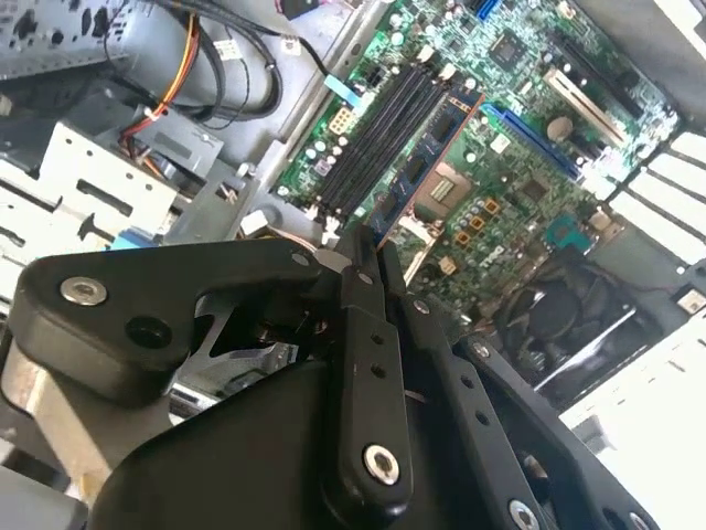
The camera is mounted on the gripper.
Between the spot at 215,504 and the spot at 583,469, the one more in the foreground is the spot at 215,504.
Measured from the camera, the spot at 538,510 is 0.065m away.
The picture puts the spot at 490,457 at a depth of 0.071m.
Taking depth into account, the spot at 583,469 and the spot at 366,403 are 0.047m apart.
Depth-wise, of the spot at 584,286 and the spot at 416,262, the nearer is the spot at 584,286.
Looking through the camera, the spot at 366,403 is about 0.072m away.
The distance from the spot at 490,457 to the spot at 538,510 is 0.010m.
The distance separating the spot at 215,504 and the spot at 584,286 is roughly 0.322m.
